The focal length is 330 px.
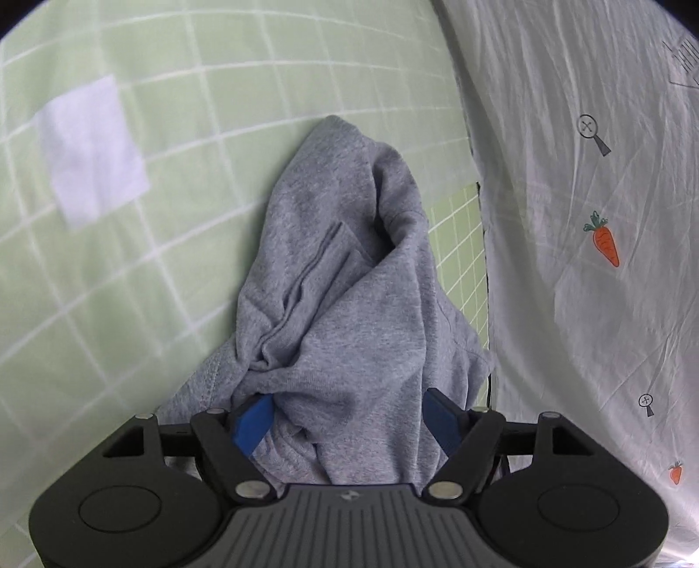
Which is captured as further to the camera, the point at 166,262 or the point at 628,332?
the point at 628,332

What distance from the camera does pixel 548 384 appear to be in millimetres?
472

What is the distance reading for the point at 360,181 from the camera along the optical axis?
0.550 feet

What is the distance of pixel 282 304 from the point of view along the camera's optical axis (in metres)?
0.148

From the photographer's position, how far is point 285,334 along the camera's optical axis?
14.6cm

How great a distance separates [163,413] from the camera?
12.4 cm

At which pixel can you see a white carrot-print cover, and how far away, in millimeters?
[590,219], 305 millimeters

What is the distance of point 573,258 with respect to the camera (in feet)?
1.136

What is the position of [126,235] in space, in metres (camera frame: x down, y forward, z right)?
(-0.033, 0.106, -0.089)

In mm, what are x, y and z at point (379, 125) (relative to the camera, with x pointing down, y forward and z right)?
(-143, 211, 23)

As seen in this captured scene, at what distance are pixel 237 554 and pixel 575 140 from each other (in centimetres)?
43.3

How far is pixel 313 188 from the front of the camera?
15.1 cm

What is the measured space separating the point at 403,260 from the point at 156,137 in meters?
0.135

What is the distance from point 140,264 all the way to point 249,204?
0.061m

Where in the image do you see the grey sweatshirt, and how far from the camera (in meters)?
(350,280), 0.171 meters

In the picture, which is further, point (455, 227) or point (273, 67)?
point (455, 227)

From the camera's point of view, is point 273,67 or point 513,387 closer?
point 273,67

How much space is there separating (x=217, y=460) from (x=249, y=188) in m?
0.126

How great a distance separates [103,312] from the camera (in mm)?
104

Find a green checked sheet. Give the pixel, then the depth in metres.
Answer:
[153, 88], 0.095 metres
